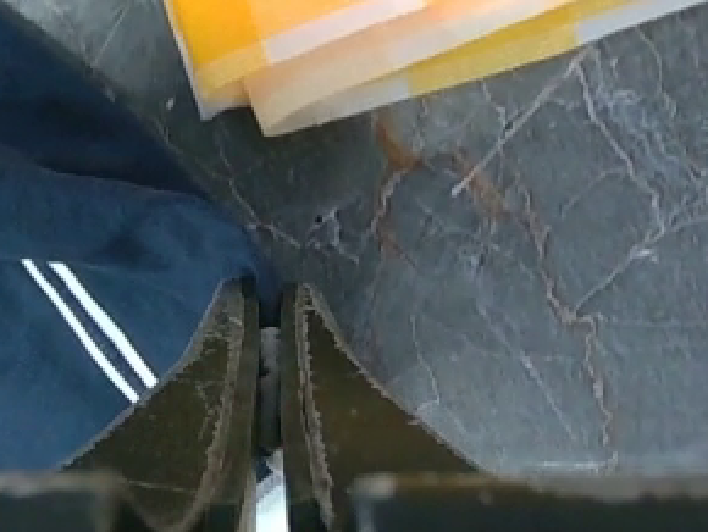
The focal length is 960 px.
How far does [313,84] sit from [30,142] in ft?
0.215

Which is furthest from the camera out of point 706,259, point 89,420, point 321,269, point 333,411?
point 89,420

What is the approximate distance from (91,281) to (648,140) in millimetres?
110

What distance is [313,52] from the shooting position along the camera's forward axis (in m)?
0.148

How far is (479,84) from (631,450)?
6.4cm

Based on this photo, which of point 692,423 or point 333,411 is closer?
point 333,411

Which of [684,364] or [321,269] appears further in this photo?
[321,269]

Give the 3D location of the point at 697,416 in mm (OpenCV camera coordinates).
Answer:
(53, 23, 155)

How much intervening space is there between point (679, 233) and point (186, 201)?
7.9 centimetres

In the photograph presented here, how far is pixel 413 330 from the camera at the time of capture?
169 mm

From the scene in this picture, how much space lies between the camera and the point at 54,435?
20.5cm

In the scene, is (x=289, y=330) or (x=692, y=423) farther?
(x=692, y=423)

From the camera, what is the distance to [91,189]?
15.6cm

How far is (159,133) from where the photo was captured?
180 mm

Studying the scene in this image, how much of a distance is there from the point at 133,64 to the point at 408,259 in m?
0.065

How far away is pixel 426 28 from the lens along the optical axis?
0.147m

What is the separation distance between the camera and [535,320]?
16.1cm

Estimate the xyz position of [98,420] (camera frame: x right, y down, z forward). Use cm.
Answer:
(-5.3, 3.2, 20.0)

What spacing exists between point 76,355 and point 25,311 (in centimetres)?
1.5

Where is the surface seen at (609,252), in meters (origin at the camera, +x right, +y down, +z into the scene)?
(0.040, -0.002, 0.153)

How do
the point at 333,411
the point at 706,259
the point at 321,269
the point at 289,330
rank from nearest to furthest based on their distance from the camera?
the point at 333,411 → the point at 289,330 → the point at 706,259 → the point at 321,269

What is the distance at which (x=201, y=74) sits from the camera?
0.153 meters

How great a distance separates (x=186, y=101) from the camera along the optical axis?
176mm
